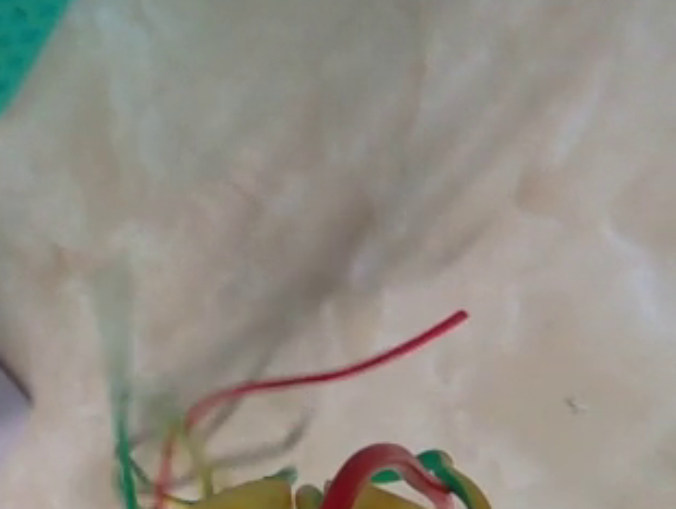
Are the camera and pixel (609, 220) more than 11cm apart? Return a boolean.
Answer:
True
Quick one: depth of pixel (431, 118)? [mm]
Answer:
It's about 232mm away.
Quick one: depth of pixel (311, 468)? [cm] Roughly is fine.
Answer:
About 27cm from the camera.
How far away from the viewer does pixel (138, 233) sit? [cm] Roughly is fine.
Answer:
The depth is 28cm.
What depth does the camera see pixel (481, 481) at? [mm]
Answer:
It's 248mm away.
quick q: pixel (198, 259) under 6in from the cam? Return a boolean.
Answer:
False
